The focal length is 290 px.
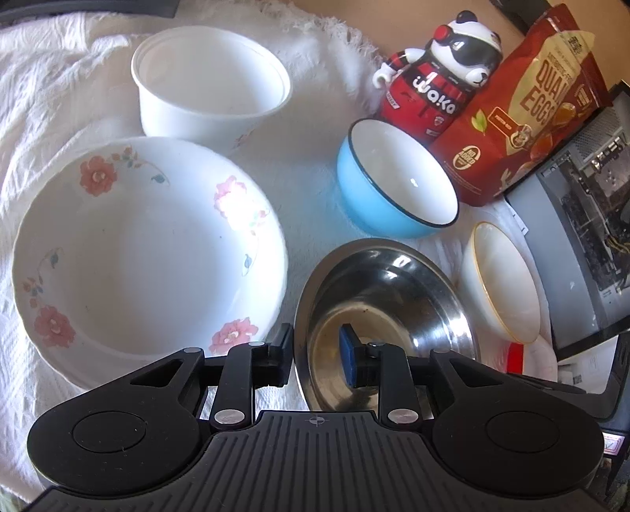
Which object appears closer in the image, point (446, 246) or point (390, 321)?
point (390, 321)

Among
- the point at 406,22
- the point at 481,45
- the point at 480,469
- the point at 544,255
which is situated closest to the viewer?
the point at 480,469

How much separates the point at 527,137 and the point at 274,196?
1.160ft

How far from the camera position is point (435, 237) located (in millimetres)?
365

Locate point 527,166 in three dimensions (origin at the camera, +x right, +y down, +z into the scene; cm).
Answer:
(34.6, -16.1, 37.8)

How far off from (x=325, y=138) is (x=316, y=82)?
0.278 ft

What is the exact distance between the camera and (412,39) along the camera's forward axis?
12.89 inches

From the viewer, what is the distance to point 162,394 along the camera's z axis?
6.3 cm

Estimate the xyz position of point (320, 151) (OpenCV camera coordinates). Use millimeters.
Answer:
(2, -132, 332)

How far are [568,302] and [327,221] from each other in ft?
1.332

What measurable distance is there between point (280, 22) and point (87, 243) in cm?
34.8

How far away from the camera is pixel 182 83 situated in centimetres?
22.7

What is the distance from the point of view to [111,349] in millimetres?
154

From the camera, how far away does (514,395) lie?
0.198ft

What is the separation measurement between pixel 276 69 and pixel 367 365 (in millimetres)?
269

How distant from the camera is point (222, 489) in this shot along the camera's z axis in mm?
38

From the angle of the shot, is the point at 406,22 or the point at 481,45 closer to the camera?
the point at 481,45

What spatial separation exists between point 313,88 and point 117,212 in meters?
0.281

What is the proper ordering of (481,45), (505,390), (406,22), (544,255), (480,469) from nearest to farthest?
1. (480,469)
2. (505,390)
3. (481,45)
4. (406,22)
5. (544,255)

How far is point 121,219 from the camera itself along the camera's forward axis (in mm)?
190

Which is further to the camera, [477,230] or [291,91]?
[477,230]

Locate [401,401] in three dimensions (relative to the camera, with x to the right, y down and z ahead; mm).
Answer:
(21, 35, 67)

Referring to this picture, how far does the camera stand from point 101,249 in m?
0.177
